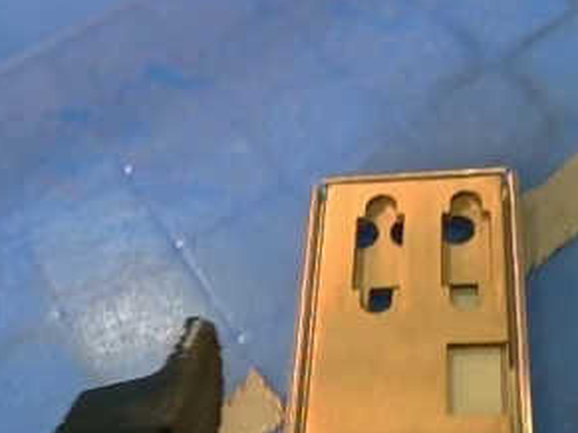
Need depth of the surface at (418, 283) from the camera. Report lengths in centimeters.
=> 20.8 cm.
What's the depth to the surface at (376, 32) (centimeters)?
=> 28.3 cm.
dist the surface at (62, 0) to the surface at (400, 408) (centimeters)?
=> 19.8 cm.
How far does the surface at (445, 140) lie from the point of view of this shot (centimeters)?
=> 24.6 cm.
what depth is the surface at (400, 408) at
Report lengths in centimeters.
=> 18.8 cm.
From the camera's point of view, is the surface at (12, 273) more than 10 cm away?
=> Yes.
